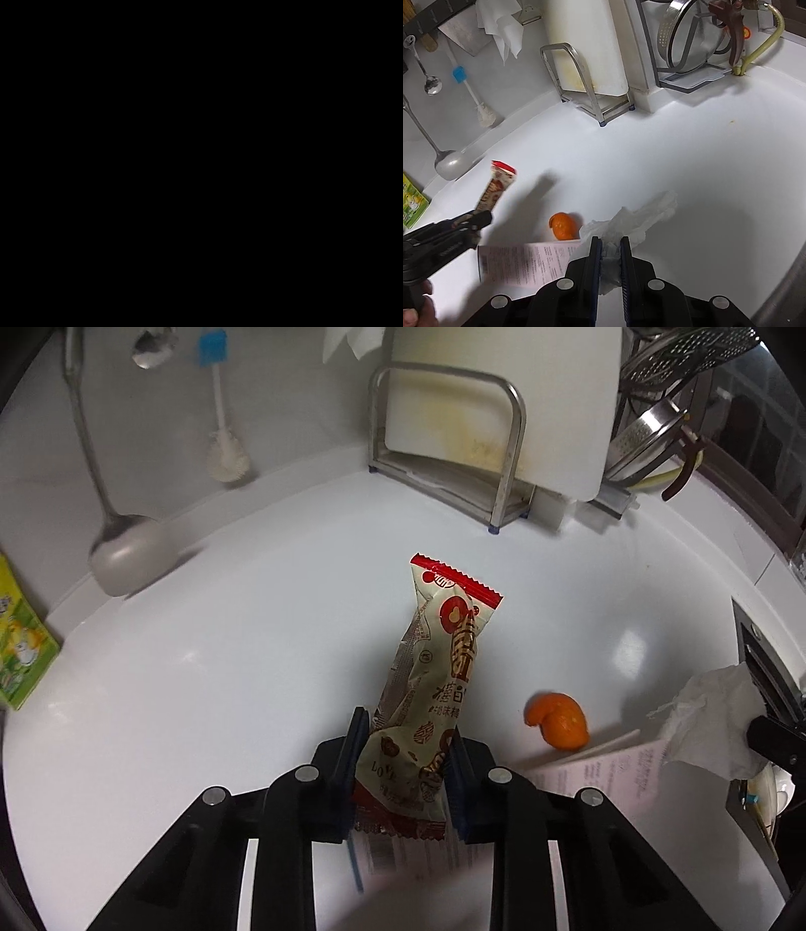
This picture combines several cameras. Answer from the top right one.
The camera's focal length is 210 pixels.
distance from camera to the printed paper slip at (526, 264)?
Depth: 211 millimetres.
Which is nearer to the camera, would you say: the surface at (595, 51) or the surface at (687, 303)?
The surface at (687, 303) is closer to the camera.
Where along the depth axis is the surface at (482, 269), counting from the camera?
It's roughly 228 millimetres from the lens.
